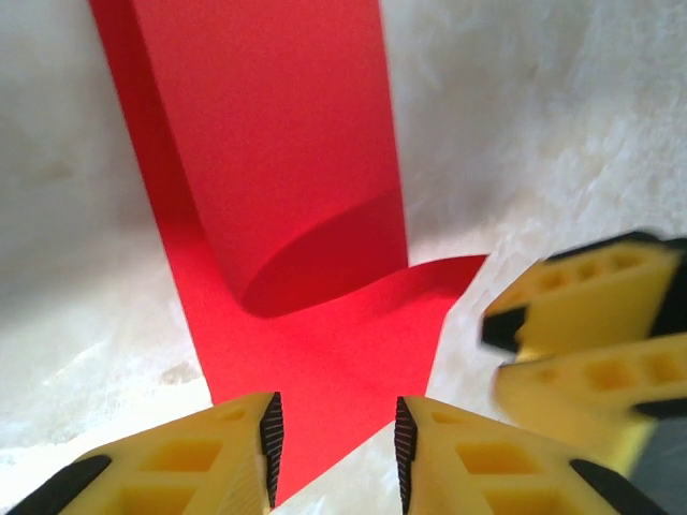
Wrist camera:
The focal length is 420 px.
Find the depth of the surface at (x=142, y=400). (Unit: metres) No need to be exact. Digits only.
0.13
So how far away from us is the surface at (x=293, y=47) in this picture? (Unit: metres) No need to be exact. Digits only.
0.14
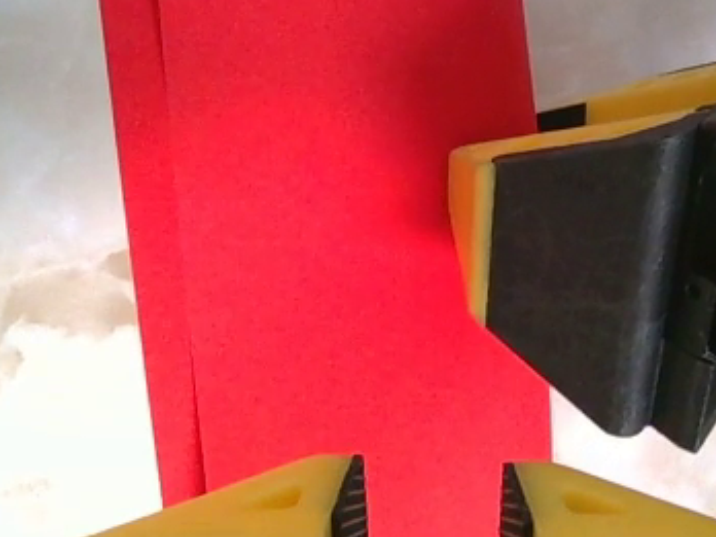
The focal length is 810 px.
Find the depth of the surface at (x=622, y=336). (Unit: metres) No need to be exact. Digits only.
0.14
So how far away from us is the surface at (x=513, y=9) in this picture? (Unit: metres) No need to be exact. Digits only.
0.20
